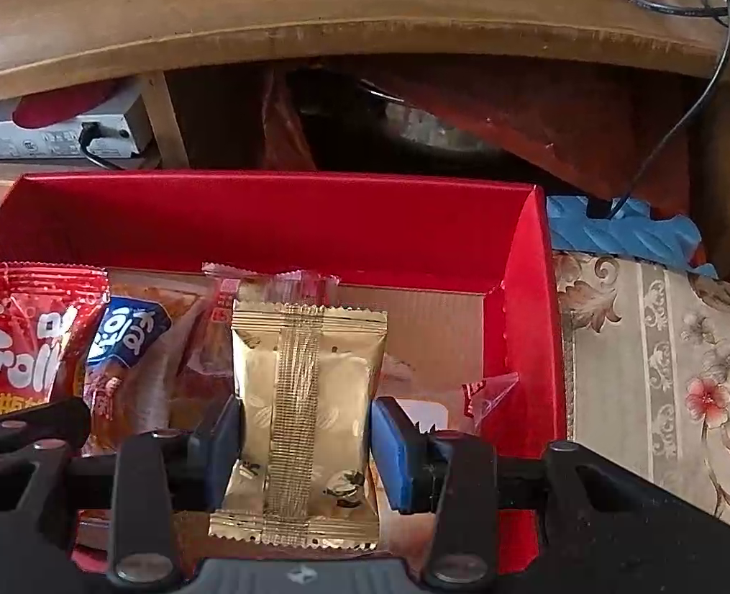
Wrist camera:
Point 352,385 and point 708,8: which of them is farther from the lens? Point 708,8.
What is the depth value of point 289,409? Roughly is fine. ~141 mm.
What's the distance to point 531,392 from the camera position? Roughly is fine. ~197 mm.
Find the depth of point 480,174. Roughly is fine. ~365 mm.
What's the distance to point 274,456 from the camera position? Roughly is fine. ~135 mm.
